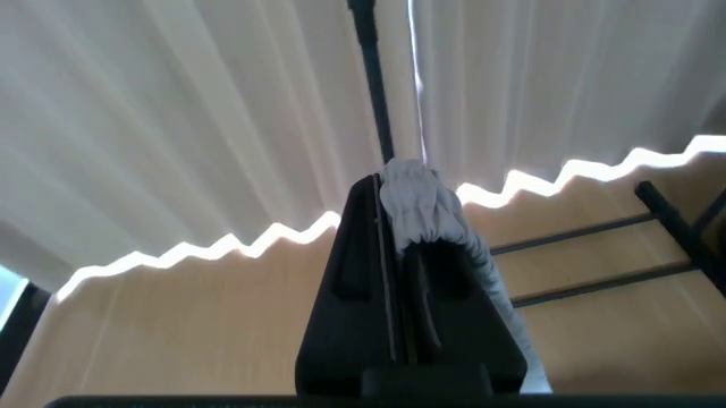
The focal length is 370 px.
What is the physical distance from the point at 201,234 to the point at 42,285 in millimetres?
623

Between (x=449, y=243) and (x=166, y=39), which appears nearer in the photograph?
(x=449, y=243)

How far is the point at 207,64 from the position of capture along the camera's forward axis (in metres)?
0.753

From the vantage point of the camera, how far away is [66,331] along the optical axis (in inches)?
47.95

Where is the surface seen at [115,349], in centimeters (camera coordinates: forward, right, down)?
(114.1, -74.8, 46.8)

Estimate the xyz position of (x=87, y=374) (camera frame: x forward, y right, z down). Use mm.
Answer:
(1112, -810, 532)

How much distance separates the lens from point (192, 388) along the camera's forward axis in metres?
1.020

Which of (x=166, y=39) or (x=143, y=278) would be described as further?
(x=143, y=278)

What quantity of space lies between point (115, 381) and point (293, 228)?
679 millimetres

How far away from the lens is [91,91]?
77.4 centimetres

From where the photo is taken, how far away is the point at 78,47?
703 mm

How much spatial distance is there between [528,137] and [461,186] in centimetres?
24.6

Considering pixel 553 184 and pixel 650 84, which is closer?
pixel 650 84

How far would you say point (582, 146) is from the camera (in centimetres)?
106.1

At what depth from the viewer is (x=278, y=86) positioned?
823 millimetres

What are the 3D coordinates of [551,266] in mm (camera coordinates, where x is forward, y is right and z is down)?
(1008, 524, 186)

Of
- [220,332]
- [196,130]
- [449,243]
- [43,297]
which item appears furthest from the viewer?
[43,297]

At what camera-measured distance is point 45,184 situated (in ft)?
3.183

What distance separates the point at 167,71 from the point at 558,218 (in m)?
1.078

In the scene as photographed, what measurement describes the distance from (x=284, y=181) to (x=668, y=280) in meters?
1.010

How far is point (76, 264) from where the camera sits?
4.184ft

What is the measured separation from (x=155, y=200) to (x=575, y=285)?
3.781ft

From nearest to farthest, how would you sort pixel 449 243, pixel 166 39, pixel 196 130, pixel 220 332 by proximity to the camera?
pixel 449 243, pixel 166 39, pixel 196 130, pixel 220 332
